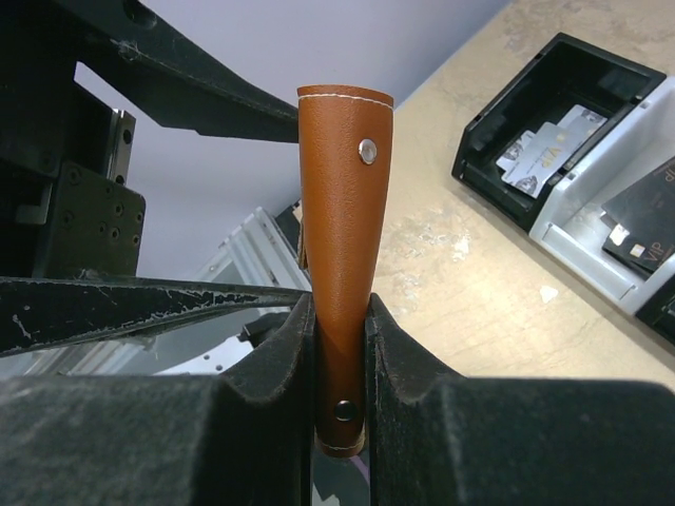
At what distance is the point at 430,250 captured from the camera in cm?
51.8

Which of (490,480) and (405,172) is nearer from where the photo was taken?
(490,480)

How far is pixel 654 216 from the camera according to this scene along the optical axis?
397mm

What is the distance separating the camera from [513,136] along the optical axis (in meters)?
0.498

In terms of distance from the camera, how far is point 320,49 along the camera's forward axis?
528mm

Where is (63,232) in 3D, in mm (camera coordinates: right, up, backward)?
(-92, 9, -134)

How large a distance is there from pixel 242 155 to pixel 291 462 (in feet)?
1.867

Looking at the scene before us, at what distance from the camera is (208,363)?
0.387 meters

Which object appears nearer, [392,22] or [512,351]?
[512,351]

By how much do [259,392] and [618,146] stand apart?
43.7 centimetres

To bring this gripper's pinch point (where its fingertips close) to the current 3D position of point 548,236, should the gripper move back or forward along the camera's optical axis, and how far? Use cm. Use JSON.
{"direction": "forward", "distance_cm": 26.7}

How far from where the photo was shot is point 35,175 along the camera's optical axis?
125 mm

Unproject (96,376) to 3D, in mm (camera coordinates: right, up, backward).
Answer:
(-21, -10, -35)

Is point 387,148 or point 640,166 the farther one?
point 640,166

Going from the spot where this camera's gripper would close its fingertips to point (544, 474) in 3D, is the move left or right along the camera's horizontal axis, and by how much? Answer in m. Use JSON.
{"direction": "right", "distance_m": 0.016}

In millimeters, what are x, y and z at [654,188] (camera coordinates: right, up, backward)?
(306, 70, -404)

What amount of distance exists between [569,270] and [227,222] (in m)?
0.488

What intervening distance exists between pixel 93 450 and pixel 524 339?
460mm

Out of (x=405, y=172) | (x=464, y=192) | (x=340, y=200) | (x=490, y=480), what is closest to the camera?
(x=490, y=480)

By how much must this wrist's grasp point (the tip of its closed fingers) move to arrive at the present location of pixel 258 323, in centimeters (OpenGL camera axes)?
(-8.7, -5.1, -27.7)

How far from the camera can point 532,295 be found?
445 mm

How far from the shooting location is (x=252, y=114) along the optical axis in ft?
0.503

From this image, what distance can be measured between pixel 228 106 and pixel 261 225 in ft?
1.724

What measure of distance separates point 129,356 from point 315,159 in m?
0.765

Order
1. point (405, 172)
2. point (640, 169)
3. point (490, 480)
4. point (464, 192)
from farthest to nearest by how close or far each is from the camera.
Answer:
point (405, 172) > point (464, 192) > point (640, 169) > point (490, 480)

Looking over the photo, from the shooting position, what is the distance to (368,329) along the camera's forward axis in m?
0.109

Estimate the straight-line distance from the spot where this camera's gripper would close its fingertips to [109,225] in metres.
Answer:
0.093
